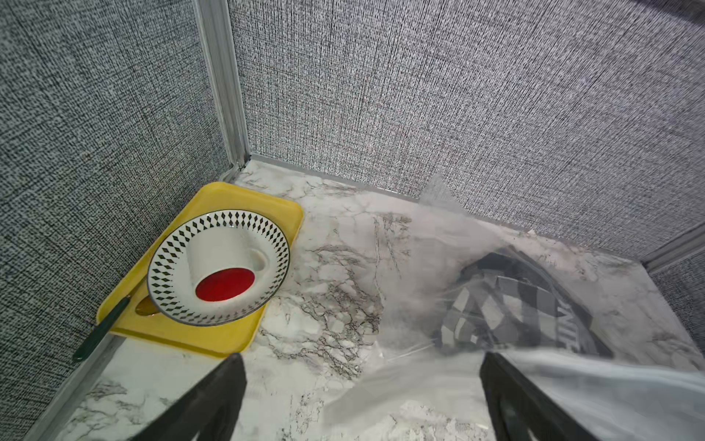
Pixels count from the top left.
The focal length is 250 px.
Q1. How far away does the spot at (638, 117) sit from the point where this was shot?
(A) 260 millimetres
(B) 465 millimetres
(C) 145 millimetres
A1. (B)

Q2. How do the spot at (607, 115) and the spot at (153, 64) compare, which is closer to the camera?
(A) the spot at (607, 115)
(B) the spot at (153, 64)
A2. (B)

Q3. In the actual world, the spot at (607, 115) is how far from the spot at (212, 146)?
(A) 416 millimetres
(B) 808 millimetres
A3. (B)

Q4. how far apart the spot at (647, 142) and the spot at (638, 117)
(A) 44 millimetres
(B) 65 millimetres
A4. (B)

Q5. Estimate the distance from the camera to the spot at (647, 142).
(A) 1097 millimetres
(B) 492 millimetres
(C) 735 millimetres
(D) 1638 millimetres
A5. (B)

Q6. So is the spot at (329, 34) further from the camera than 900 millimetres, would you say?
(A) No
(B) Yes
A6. (A)

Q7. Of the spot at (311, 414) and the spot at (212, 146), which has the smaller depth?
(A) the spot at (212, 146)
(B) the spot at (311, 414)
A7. (B)

